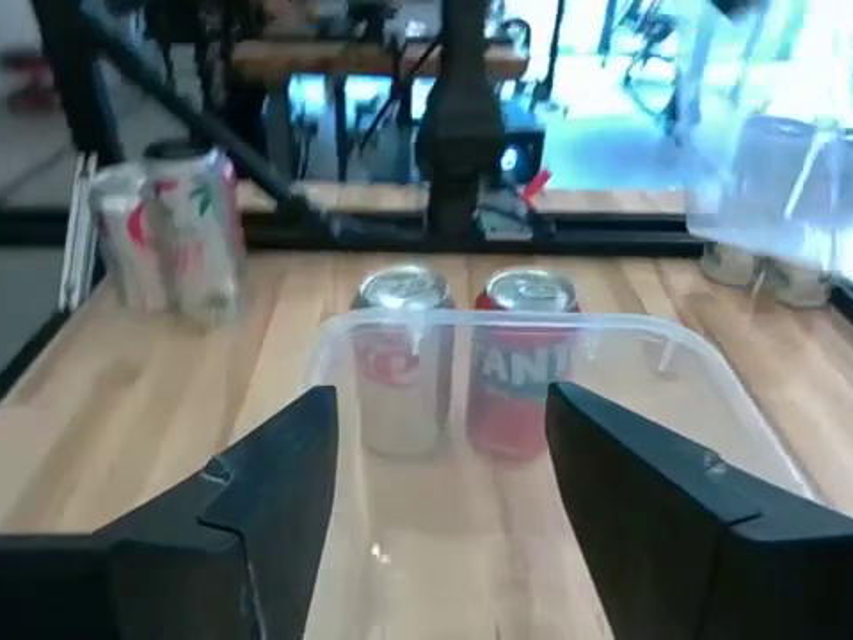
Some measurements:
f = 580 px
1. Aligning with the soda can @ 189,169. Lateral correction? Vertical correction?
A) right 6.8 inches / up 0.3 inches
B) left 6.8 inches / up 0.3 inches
B)
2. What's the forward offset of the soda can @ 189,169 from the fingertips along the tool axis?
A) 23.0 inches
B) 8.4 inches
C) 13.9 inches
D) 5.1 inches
C)
